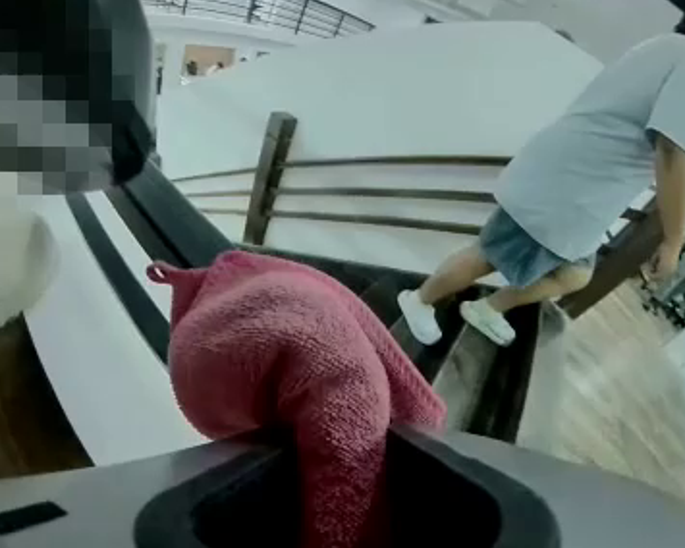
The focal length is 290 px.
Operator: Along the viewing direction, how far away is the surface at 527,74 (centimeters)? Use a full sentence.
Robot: The surface at 527,74 lies at roughly 107.1 cm from the camera.
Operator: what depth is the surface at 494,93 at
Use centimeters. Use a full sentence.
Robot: The surface at 494,93 has a depth from the camera of 119.4 cm.
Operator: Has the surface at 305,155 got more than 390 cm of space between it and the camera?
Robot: No
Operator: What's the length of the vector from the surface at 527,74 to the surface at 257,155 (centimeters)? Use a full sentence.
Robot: The direct distance between the surface at 527,74 and the surface at 257,155 works out to 198.3 cm.
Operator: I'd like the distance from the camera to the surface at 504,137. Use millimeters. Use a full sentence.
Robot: The surface at 504,137 appears at a camera distance of 1246 mm.
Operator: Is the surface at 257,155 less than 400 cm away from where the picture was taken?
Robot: Yes
